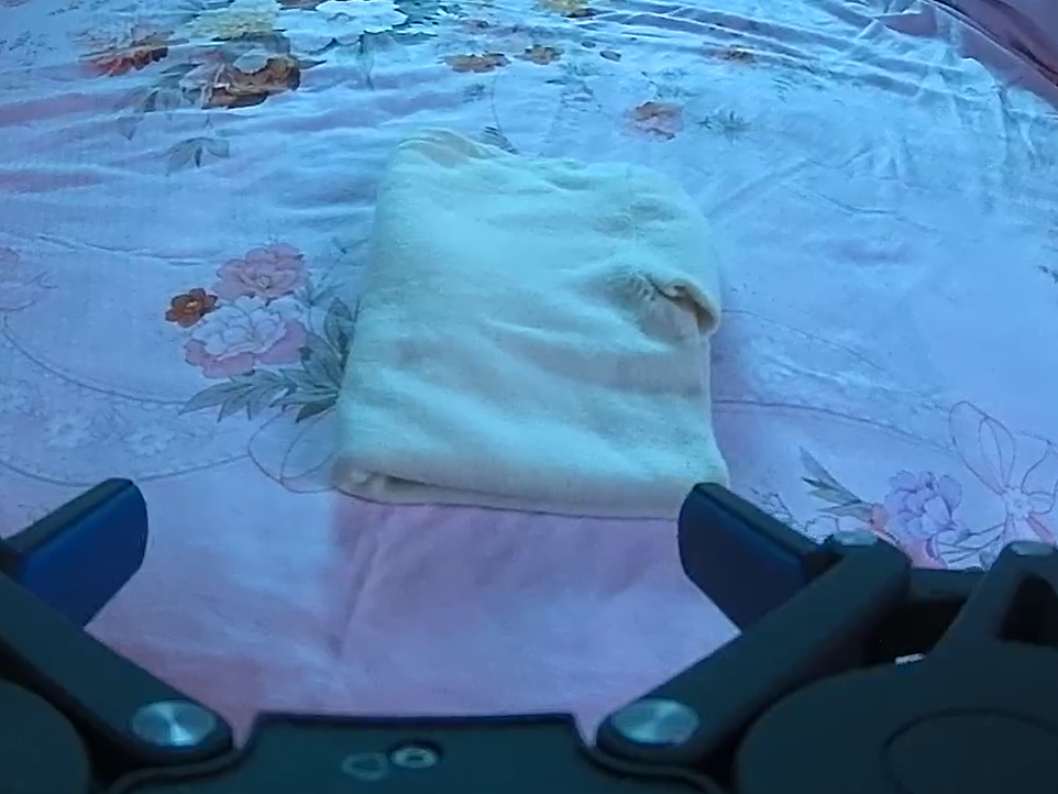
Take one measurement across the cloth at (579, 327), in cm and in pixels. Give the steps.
Physical size ~ 18.8 cm
Endpoints: (356, 312), (713, 336)
Size in pixels = sqrt((713 - 356)**2 + (336 - 312)**2) = 358 px
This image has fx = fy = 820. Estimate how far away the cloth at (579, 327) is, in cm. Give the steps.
Distance = focal length * physical size / size in pixels = 820 * 18.8 / 358 = 43.1 cm
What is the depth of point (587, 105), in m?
0.669
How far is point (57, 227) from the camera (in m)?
0.547
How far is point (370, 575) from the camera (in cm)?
33.9
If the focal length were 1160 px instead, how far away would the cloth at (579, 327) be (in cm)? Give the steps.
Distance = focal length * physical size / size in pixels = 1160 * 18.8 / 358 = 60.9 cm
